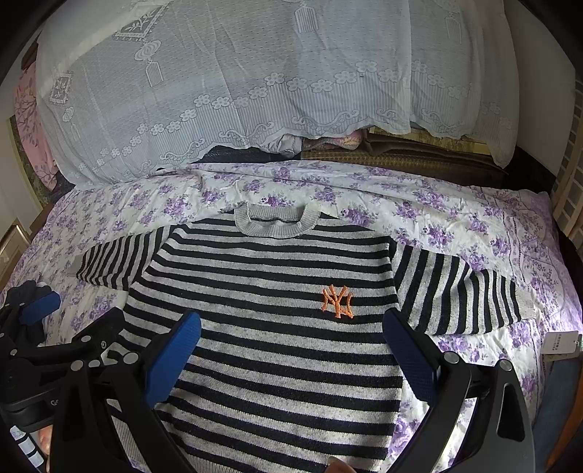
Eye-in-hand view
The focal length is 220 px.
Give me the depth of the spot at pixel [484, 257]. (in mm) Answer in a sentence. I'd estimate 310 mm.
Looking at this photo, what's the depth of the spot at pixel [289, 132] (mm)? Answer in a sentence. The camera is 547 mm from the spot at pixel [289, 132].
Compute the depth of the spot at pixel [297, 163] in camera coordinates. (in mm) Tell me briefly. Close to 512 mm.
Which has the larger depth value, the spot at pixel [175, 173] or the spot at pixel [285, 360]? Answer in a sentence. The spot at pixel [175, 173], it's more distant.
